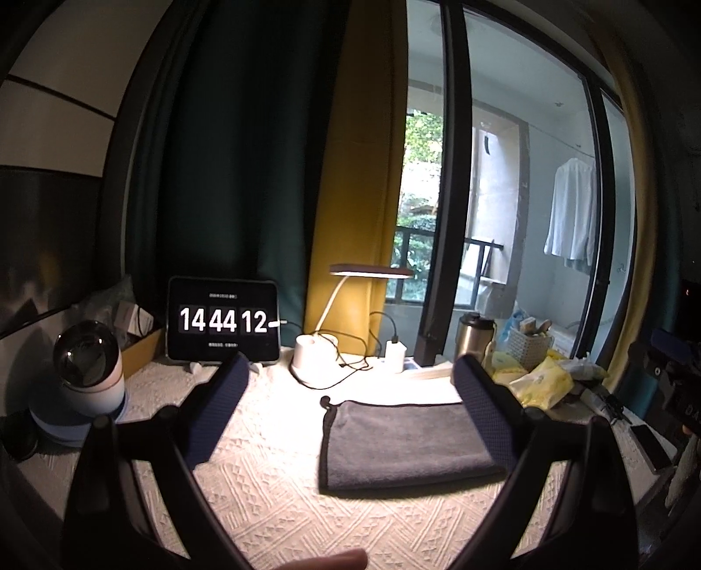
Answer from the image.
Input: What distance is the spot at [550, 281] from the camera at?
Options: 4.08 m | 15.17 m | 7.86 m | 2.11 m
Output: 2.11 m
Input: What distance is the spot at [514, 215] from the camera at?
Options: 2.06 m | 4.43 m | 0.96 m
Output: 2.06 m
Input: What distance is the spot at [549, 304] from the camera at?
Options: 3.38 m | 1.33 m | 0.84 m | 2.12 m
Output: 2.12 m
Input: What distance is the spot at [524, 226] from the camera at?
Options: 2.05 m | 1.28 m | 3.26 m
Output: 2.05 m
